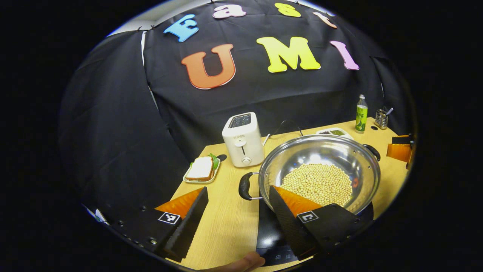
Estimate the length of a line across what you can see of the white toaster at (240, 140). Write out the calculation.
Actual span: about 12.4 cm
Edge pixels: (226, 144), (260, 136)
Span in pixels = sqrt((260 - 226)^2 + (144 - 136)^2) = 35 px
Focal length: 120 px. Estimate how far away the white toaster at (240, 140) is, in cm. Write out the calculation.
Depth = focal length * actual span / span in pixels = 120 * 12.4 / 35 = 42.5 cm
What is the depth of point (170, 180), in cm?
67.9
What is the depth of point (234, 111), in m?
0.679
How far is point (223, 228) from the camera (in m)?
0.231
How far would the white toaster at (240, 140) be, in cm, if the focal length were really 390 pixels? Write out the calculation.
Depth = focal length * actual span / span in pixels = 390 * 12.4 / 35 = 138.2 cm
